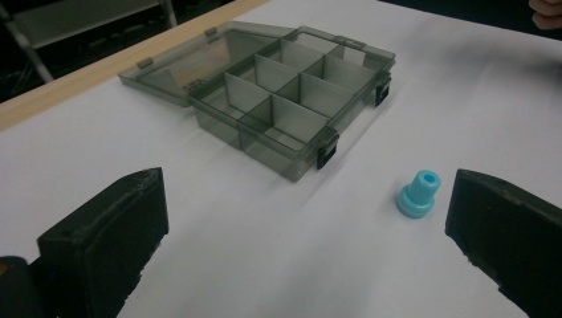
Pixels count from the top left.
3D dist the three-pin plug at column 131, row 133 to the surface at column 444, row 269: Not in the image.
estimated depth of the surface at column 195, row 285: 197 mm.
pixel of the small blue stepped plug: column 419, row 195
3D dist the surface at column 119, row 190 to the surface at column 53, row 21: 1822 mm.
